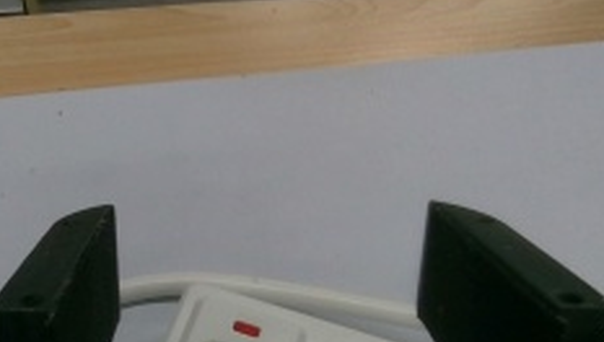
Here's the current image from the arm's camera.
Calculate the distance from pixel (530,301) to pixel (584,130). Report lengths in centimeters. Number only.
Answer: 21.5
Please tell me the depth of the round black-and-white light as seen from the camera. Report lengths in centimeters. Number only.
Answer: Not in view
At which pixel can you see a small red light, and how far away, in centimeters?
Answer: (247,327), 13.8 cm
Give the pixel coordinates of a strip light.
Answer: No strip light in view
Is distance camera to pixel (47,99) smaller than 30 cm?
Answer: Yes
